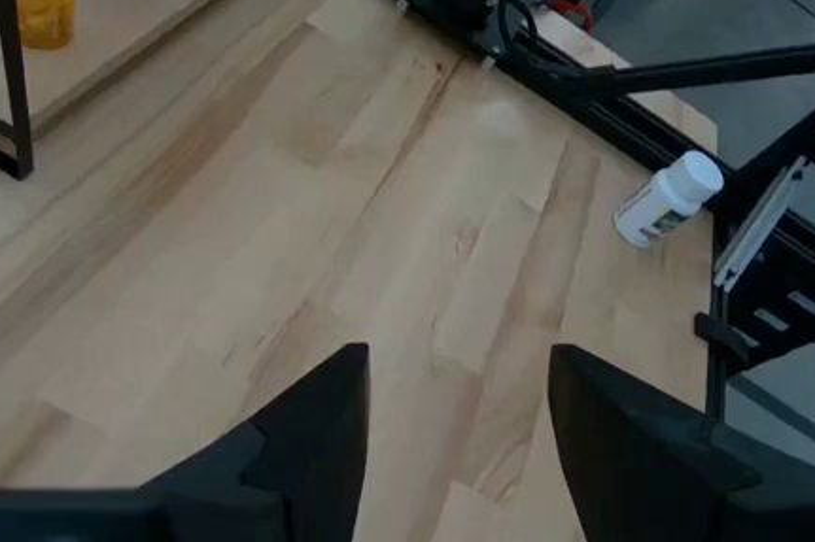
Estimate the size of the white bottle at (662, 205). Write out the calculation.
True size ≈ 10.2 cm
Edges: (626, 240), (710, 161)
Apparent size = sqrt((710 - 626)^2 + (240 - 161)^2) = 115 px
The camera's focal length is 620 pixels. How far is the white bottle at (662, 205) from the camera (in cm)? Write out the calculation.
Depth = focal length * true size / apparent size = 620 * 10.2 / 115 = 55.0 cm
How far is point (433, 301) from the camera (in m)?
0.458
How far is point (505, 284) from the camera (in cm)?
49.8
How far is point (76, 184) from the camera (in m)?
0.386
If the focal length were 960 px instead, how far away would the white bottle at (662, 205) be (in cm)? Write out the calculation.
Depth = focal length * true size / apparent size = 960 * 10.2 / 115 = 85.1 cm
